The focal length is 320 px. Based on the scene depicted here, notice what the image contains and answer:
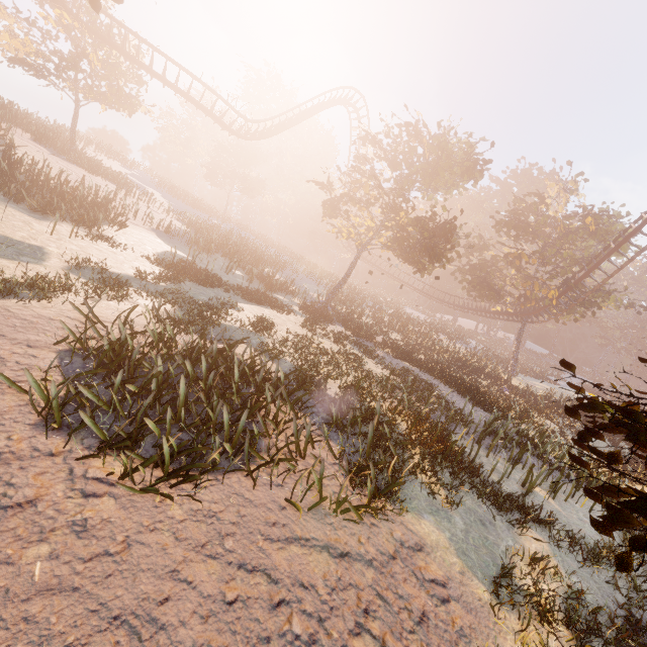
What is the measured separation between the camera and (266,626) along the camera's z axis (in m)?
3.40

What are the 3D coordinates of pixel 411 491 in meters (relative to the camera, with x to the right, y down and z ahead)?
(1.84, 3.50, 6.72)

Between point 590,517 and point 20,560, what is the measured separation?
5125 millimetres

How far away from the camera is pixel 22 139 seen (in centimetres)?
2256

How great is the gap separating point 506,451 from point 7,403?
13788mm

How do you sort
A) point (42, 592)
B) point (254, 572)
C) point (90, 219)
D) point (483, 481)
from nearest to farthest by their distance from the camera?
point (42, 592)
point (254, 572)
point (483, 481)
point (90, 219)

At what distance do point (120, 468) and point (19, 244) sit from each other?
10.4m

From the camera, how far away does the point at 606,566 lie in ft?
23.4

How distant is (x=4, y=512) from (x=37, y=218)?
1447 centimetres

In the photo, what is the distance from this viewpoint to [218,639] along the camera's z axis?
3098 mm

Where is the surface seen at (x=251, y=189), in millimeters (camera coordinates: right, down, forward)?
(-10529, -19513, 47125)

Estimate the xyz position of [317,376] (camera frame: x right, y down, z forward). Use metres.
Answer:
(-0.19, 1.79, 10.94)

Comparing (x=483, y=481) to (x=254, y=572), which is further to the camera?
(x=483, y=481)

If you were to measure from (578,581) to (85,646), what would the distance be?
7.85m

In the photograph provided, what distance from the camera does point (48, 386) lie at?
5293 millimetres

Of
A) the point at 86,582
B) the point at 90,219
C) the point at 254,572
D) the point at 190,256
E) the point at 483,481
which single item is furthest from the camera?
the point at 190,256

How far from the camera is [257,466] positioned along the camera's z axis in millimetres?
5312

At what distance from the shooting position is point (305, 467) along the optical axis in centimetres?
613

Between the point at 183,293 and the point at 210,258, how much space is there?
8.99 metres

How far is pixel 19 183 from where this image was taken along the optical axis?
14.0 m

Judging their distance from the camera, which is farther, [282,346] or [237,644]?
[282,346]

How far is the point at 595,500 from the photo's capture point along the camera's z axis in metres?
3.26

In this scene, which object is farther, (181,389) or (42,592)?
(181,389)
